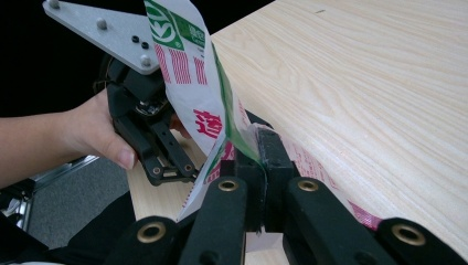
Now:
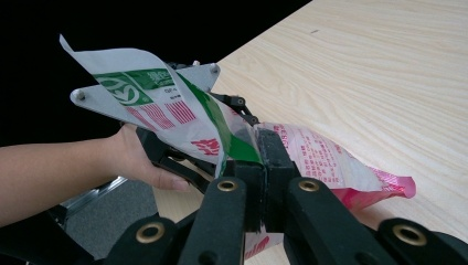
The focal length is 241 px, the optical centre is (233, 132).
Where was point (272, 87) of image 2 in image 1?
[270, 70]
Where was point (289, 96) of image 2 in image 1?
[289, 81]
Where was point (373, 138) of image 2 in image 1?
[383, 137]
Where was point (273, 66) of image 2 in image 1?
[272, 46]
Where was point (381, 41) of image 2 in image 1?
[394, 29]
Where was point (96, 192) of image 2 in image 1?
[69, 166]
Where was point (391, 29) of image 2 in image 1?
[406, 16]
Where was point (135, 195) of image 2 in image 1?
[110, 172]
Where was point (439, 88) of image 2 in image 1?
[459, 87]
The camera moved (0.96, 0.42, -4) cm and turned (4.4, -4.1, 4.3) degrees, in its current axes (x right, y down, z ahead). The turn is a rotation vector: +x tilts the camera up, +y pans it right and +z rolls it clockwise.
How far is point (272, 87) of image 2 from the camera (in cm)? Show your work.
Same point in image 1: (270, 70)
Lens distortion: small
Corrected for the turn = (270, 70) rotated by (-4.4, 4.1, -4.3) degrees = (283, 85)
Shift in x = 283 - 272 = 11 px
Pixels from centre = 283 - 233 = 50 px
Depth = (focal length · move right - pixels from centre · move ahead) / shift = (241 · 0.96 - 50 · (-4)) / 11 = (231.36 - (-200)) / 11 = 431.36 / 11 = 39.2 cm
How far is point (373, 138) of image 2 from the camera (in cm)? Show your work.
Same point in image 1: (383, 137)
Lens distortion: small
Corrected for the turn = (383, 137) rotated by (-4.4, 4.1, -4.3) degrees = (409, 144)
Shift in x = 409 - 373 = 36 px
Pixels from centre = 409 - 233 = 176 px
Depth = (focal length · move right - pixels from centre · move ahead) / shift = (241 · 0.96 - 176 · (-4)) / 36 = (231.36 - (-704)) / 36 = 935.36 / 36 = 26.0 cm
